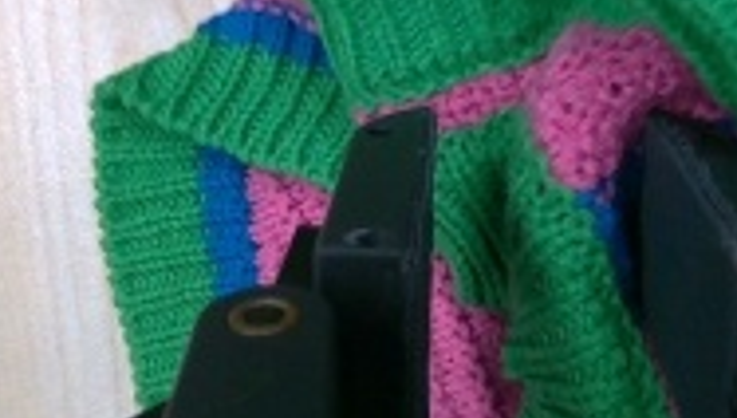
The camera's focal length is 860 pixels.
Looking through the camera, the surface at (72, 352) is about 14.9cm away.
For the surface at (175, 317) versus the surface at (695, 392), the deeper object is the surface at (175, 317).
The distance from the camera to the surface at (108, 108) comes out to 14.5cm.
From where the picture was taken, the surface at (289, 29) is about 12.4cm away.
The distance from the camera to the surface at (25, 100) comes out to 15.5cm.
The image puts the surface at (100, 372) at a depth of 14.8cm.
